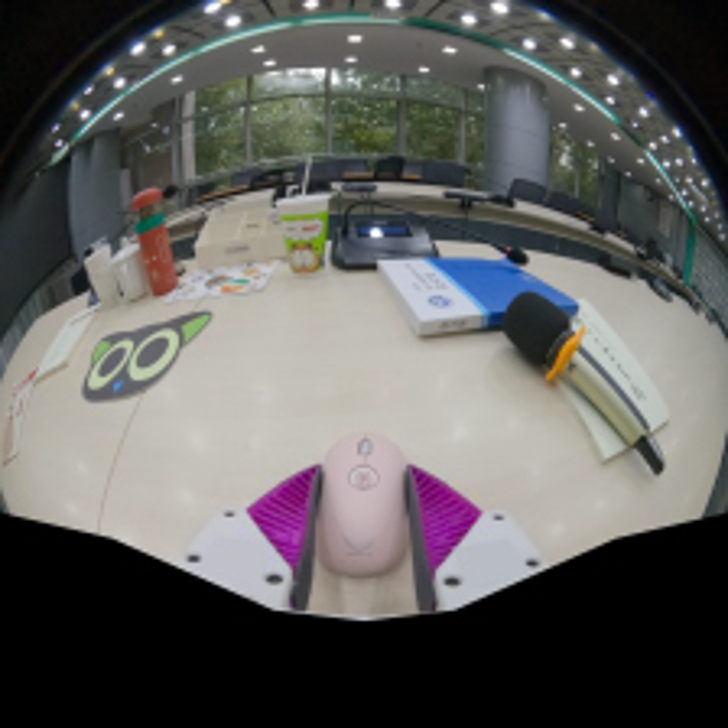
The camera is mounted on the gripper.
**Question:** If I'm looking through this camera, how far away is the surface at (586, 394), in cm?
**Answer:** 22.8

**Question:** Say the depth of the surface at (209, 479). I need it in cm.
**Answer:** 18.7

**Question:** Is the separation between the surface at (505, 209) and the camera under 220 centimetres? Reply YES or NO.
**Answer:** YES

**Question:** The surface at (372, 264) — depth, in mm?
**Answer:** 476

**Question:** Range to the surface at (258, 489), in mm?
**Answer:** 186

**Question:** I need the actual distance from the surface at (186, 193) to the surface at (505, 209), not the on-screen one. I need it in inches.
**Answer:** 182.9

